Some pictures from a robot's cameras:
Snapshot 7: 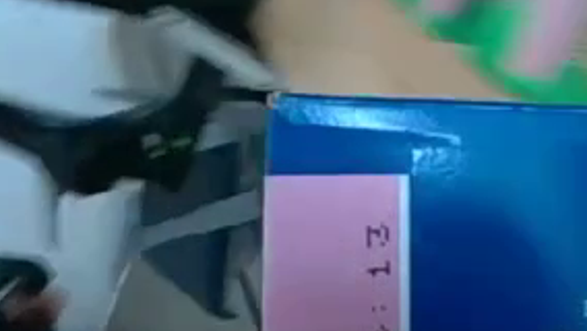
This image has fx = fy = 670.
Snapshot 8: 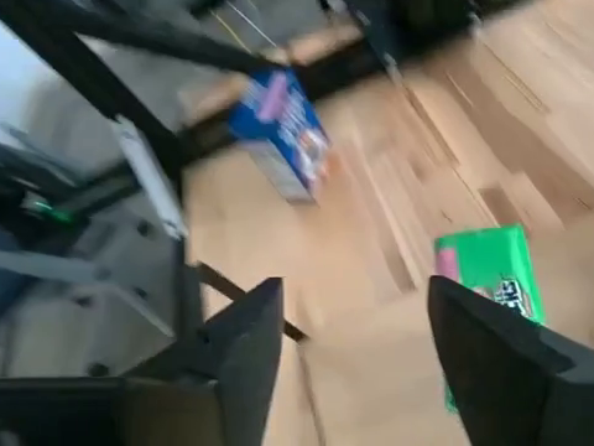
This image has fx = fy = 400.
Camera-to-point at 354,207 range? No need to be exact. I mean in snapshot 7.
7 cm
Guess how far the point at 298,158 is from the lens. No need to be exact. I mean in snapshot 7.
7 cm
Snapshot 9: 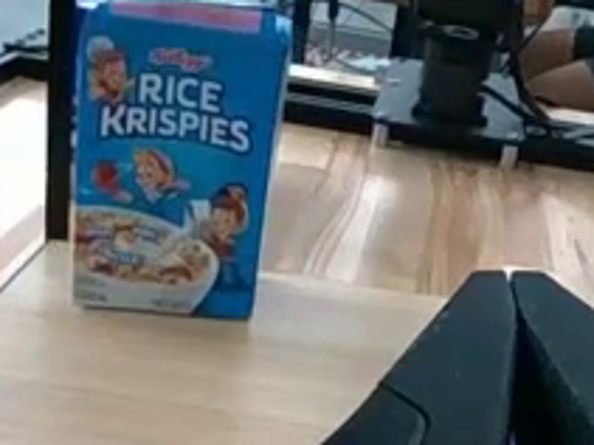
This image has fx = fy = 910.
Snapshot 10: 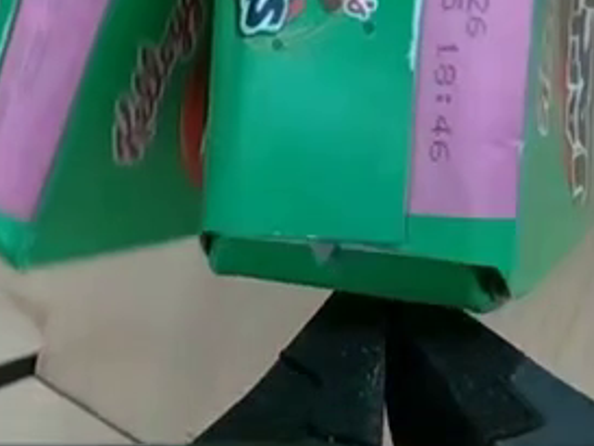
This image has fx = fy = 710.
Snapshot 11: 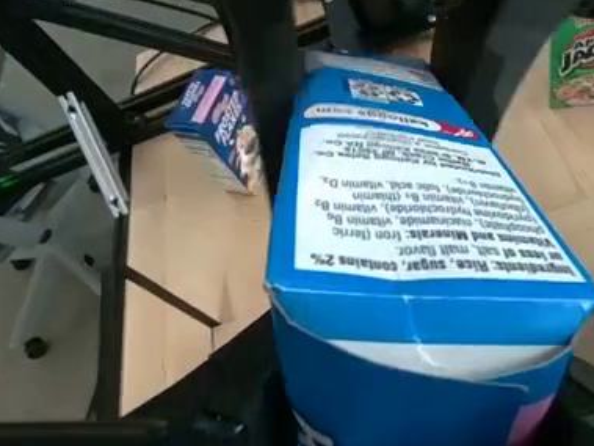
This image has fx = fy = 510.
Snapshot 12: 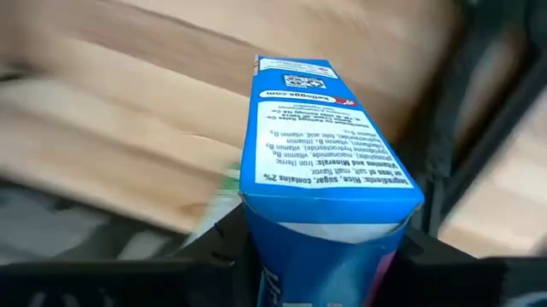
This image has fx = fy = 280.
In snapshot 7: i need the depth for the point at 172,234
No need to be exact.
144 cm
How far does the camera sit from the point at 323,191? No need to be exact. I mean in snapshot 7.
7 cm
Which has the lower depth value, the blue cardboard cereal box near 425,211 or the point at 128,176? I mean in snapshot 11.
the blue cardboard cereal box near 425,211
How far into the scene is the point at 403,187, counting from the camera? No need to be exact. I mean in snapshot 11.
8 cm
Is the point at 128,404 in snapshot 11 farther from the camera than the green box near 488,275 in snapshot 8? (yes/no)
yes
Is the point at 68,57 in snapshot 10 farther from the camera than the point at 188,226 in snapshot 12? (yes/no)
no
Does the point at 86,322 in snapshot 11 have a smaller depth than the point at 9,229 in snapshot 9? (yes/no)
no
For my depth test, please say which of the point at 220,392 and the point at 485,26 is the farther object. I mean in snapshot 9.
the point at 485,26
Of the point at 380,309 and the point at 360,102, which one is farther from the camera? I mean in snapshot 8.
the point at 360,102
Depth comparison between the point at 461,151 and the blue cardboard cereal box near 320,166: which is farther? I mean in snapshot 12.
the point at 461,151
